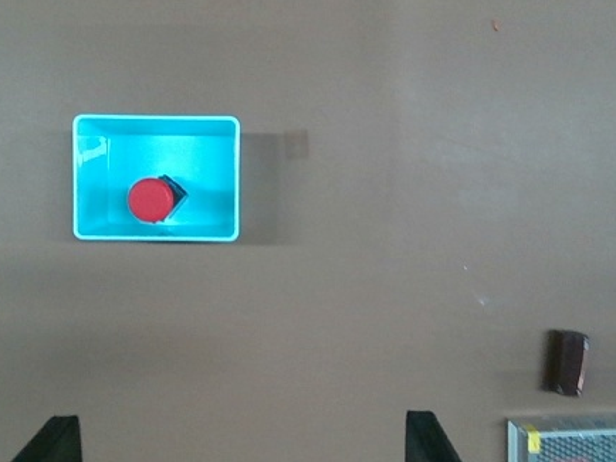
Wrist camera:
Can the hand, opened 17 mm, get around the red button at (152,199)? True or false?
false
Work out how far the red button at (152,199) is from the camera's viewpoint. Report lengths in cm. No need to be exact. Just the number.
47
